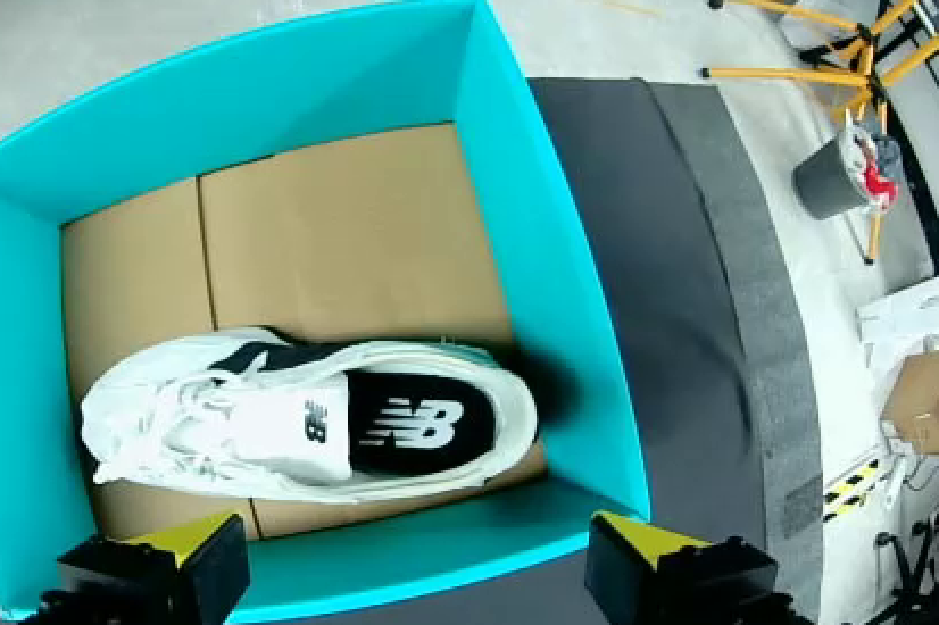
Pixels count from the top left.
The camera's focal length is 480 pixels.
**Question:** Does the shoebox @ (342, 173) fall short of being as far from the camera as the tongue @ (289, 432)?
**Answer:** no

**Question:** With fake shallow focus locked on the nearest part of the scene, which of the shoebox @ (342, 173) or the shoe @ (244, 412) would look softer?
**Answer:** the shoebox

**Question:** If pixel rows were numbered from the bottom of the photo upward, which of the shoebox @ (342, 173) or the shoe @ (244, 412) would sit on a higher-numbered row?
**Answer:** the shoebox

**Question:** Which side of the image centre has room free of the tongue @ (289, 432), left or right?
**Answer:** right

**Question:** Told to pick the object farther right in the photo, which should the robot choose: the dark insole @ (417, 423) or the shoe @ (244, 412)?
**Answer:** the dark insole

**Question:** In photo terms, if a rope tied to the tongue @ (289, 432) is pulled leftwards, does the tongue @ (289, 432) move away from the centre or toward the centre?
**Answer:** away from the centre

